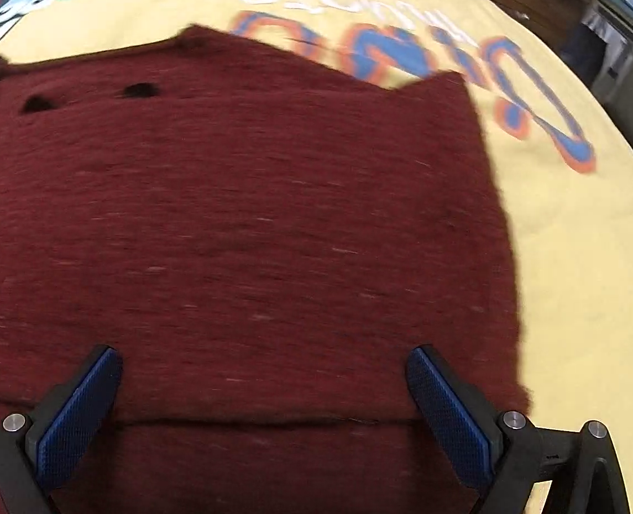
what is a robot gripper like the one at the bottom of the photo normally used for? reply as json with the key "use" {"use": "grasping and holding objects"}
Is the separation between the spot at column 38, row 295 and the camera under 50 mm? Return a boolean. False
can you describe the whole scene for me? a piece of dark red fabric lies folded on a pale yellow surface with blue and orange lettering or shapes printed on it. two black gripper fingers reach in from the bottom corners, and a bit of darker background shows at the top right.
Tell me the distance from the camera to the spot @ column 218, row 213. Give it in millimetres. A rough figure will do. I'd say 122 mm.
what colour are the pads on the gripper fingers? the pads on the gripper fingers are blue.
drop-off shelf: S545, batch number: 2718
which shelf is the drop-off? the drop-off shelf is S545.
